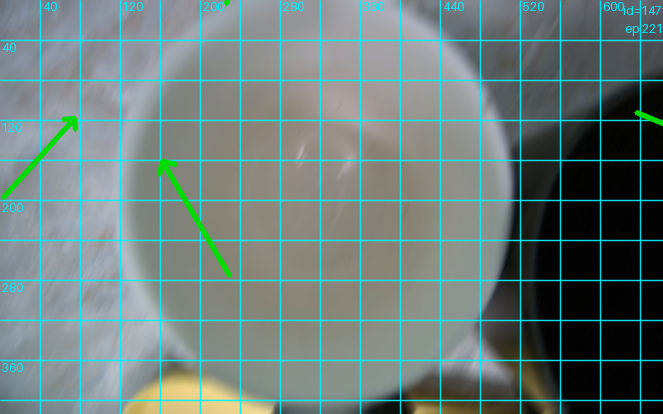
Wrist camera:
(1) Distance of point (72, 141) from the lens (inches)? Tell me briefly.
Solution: Somewhere near 5.7 in.
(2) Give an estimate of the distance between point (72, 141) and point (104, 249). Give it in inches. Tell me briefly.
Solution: Somewhere around 2.6 in.
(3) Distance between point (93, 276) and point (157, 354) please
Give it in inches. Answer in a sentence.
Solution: I'd say 2.3 in.
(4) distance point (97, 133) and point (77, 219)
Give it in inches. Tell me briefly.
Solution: ~2.0 in
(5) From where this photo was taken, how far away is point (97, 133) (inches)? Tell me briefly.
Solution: Roughly 5.7 in from the viewpoint.
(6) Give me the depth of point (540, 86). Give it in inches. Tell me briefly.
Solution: Looks like 6.2 in.
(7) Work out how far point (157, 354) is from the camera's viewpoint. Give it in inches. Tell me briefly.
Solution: Roughly 5.6 in from the viewpoint.
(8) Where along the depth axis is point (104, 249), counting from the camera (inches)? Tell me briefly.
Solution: Approximately 5.6 in.
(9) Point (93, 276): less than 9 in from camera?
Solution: Yes
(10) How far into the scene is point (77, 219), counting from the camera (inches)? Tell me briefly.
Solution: About 5.6 in from the camera.
